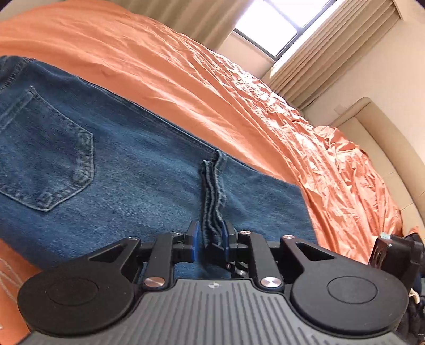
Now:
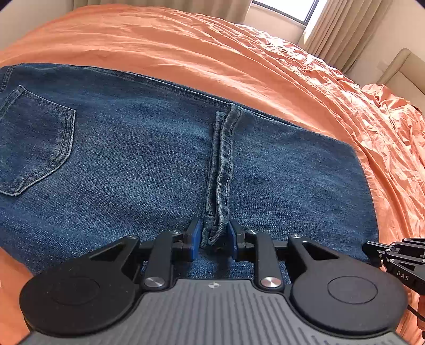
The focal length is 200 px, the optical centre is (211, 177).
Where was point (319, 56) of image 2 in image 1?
[281, 91]
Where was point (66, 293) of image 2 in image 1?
on the gripper
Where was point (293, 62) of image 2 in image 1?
[258, 103]
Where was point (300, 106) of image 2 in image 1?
[259, 150]
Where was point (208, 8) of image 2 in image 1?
[191, 27]
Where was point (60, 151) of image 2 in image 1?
[84, 173]
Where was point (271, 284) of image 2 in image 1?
on the gripper
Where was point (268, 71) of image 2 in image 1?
[239, 115]
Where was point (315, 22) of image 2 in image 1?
[286, 60]
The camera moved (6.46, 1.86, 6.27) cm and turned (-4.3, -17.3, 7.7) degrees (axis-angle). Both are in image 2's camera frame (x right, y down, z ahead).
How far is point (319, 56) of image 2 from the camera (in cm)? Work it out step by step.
Match in image 1: (281, 91)
Lens distortion: too large to triangulate
Estimated depth ≈ 137.0 cm
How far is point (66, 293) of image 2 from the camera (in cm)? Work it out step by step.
Match in image 1: it moves with the camera, so can't triangulate
Estimated depth ≈ 4.4 cm
